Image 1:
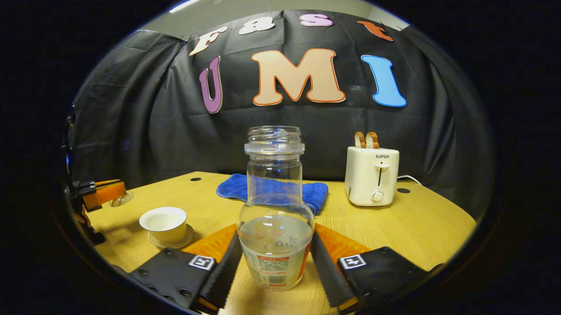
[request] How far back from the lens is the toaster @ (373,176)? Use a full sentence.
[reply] Measured from the camera, the toaster @ (373,176) is 29.7 cm away.
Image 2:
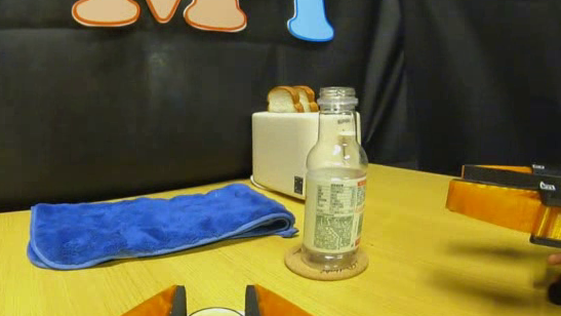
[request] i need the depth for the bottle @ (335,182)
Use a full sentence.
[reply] Seen from the camera, the bottle @ (335,182) lies at a depth of 27.7 cm.
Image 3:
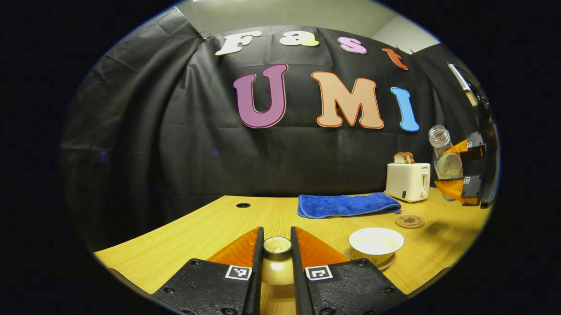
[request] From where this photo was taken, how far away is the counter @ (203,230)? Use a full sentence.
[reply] Seen from the camera, the counter @ (203,230) lies at a depth of 25.4 cm.
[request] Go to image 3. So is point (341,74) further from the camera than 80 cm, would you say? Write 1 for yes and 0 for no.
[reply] 0
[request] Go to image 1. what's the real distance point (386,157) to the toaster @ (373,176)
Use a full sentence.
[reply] The direct distance between point (386,157) and the toaster @ (373,176) works out to 6.3 cm.
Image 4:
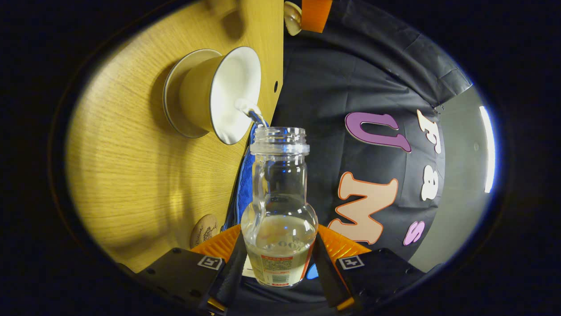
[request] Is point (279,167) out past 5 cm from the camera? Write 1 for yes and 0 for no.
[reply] 1
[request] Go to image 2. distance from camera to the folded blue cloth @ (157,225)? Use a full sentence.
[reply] The distance from the camera to the folded blue cloth @ (157,225) is 35.3 cm.
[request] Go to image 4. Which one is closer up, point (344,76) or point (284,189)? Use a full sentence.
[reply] Of point (344,76) and point (284,189), the one in front from the camera's view is point (284,189).
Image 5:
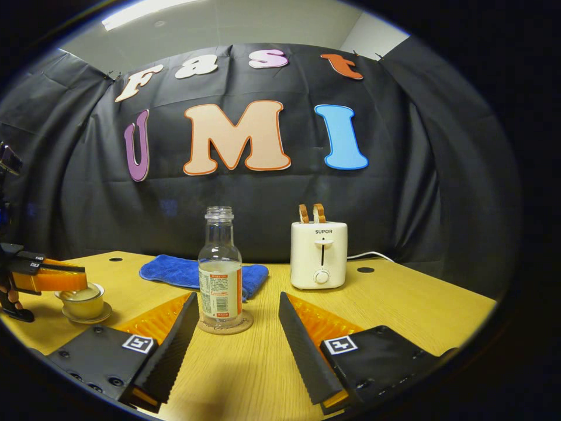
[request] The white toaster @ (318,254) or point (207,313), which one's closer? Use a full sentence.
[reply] Of the white toaster @ (318,254) and point (207,313), the one nearer the lens is point (207,313).
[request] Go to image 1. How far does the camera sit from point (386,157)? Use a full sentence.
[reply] Along the camera's viewing axis, point (386,157) is 27.8 cm out.
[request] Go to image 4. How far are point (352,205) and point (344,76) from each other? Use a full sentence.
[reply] distance from point (352,205) to point (344,76) is roughly 79.0 cm
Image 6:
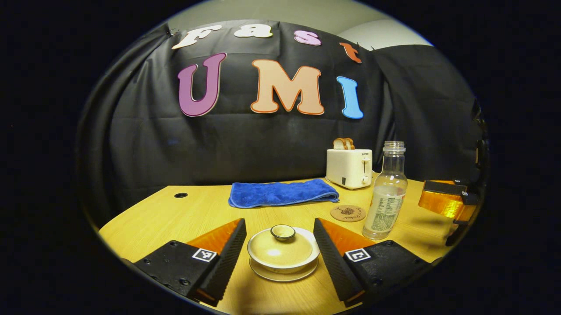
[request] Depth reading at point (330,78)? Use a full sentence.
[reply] From the lens, point (330,78) is about 56.9 cm away.
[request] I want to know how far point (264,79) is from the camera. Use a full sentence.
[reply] The estimated depth of point (264,79) from the camera is 50.1 cm.
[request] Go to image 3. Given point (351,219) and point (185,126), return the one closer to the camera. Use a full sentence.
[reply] Of point (351,219) and point (185,126), the one in front from the camera's view is point (351,219).
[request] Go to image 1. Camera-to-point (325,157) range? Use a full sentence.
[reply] Looking through the camera, point (325,157) is about 55.4 cm away.
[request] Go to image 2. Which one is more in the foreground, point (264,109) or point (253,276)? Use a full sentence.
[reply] Of point (264,109) and point (253,276), the lower depth value goes to point (253,276).
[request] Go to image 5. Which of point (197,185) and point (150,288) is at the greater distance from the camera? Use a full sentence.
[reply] Seen from the camera, of point (197,185) and point (150,288) the further one is point (197,185).
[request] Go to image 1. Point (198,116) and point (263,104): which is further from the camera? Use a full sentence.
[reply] Checking point (198,116) against point (263,104), the farther from the camera turns out to be point (198,116).
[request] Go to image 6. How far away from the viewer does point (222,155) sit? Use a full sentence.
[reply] The image puts point (222,155) at a depth of 54.3 cm.
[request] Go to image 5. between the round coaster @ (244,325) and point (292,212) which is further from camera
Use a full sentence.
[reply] Comparing the round coaster @ (244,325) with point (292,212), the object at greater depth is point (292,212).
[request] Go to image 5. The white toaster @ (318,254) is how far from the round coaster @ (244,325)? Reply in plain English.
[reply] Straight-line distance, the round coaster @ (244,325) to the white toaster @ (318,254): 22.3 cm.
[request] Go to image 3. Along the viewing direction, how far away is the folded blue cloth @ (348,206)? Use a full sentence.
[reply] Along the camera's viewing axis, the folded blue cloth @ (348,206) is 38.9 cm out.
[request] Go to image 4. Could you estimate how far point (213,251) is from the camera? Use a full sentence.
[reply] Measured from the camera, point (213,251) is 7.5 cm away.
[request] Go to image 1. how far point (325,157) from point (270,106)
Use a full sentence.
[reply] Taking depth into account, point (325,157) and point (270,106) are 32.7 cm apart.
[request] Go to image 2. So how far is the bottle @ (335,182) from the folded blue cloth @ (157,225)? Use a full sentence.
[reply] The direct distance between the bottle @ (335,182) and the folded blue cloth @ (157,225) works out to 21.2 cm.
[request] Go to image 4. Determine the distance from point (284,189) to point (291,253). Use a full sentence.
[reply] The distance separating point (284,189) and point (291,253) is roughly 5.6 cm.
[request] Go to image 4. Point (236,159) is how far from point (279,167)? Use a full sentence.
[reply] The straight-line distance between point (279,167) and point (236,159) is 23.9 cm.
